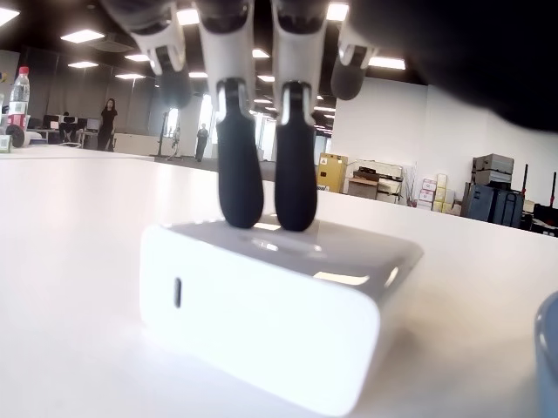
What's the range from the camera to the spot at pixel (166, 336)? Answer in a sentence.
The distance between the lens and the spot at pixel (166, 336) is 9.9 centimeters.

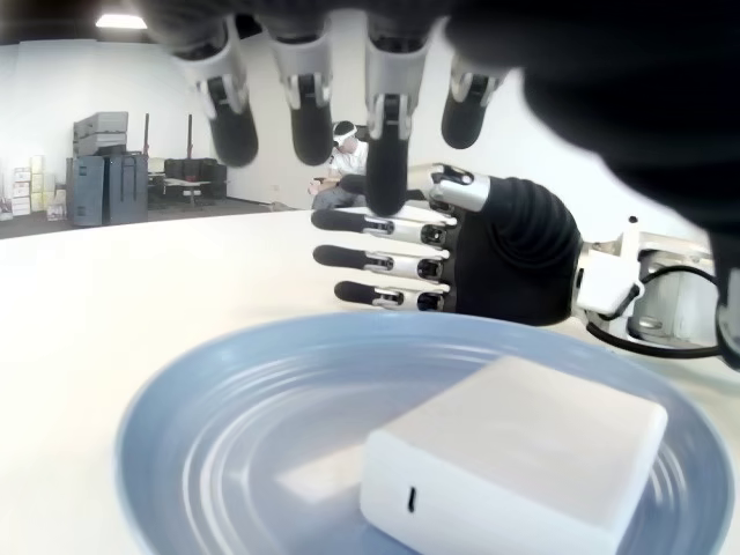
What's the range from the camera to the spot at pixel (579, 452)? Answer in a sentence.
The distance between the lens and the spot at pixel (579, 452) is 10.4 centimeters.

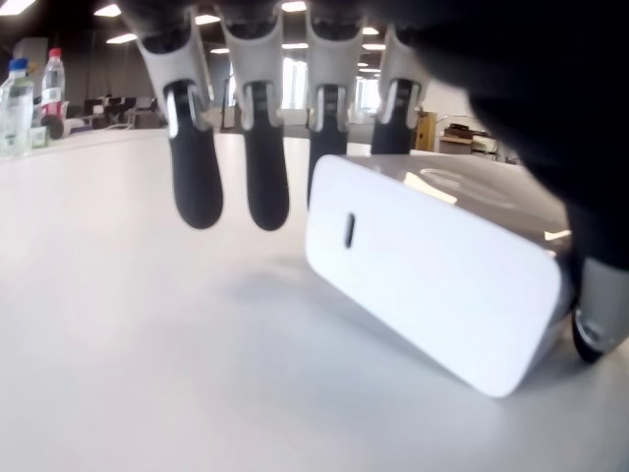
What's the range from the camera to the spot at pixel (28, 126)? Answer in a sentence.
The distance between the lens and the spot at pixel (28, 126) is 48.3 centimeters.

